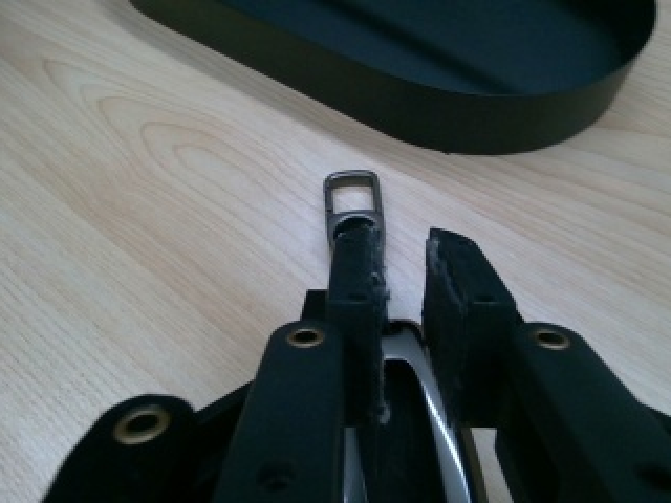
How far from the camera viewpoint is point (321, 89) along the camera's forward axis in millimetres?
197

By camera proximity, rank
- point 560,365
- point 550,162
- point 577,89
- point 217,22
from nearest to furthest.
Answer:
point 560,365, point 577,89, point 550,162, point 217,22

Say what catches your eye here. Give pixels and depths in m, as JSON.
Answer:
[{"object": "clip", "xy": [353, 195], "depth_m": 0.177}]

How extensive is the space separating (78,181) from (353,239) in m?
0.140

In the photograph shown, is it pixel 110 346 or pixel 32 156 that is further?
pixel 32 156

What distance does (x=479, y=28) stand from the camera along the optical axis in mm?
228

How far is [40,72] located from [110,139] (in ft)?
0.213

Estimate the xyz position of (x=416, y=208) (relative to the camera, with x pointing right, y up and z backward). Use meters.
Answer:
(0.031, 0.016, -0.172)

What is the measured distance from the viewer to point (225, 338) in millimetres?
148

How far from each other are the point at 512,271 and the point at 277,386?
117 mm

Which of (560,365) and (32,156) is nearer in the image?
(560,365)

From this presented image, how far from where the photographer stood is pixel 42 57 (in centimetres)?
23.2

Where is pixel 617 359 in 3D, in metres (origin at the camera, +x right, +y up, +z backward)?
(0.089, -0.034, -0.137)

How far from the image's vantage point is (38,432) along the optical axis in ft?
0.443

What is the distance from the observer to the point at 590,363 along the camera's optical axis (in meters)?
0.064

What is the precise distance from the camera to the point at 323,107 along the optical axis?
203 mm

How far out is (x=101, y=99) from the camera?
0.699 ft
